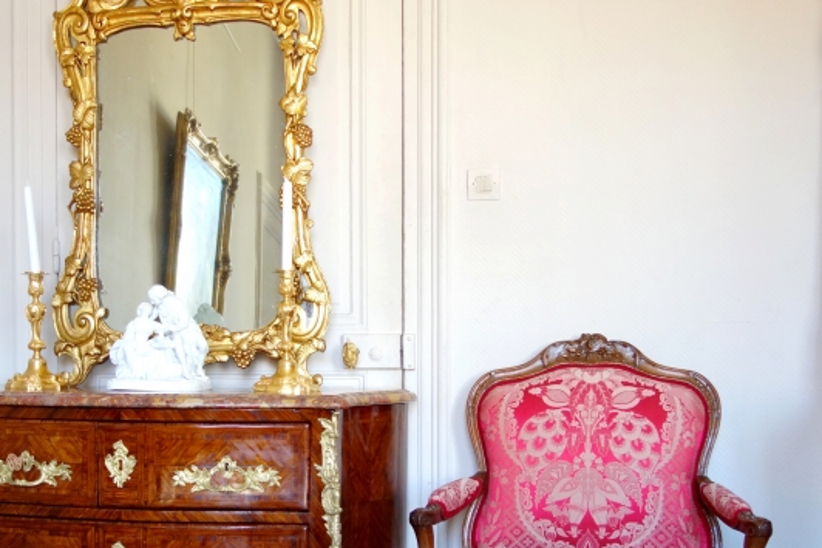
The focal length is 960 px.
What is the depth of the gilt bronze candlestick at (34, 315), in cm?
266.4
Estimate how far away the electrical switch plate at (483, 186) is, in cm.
274.2
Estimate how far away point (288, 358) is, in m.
2.631
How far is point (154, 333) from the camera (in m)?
2.527
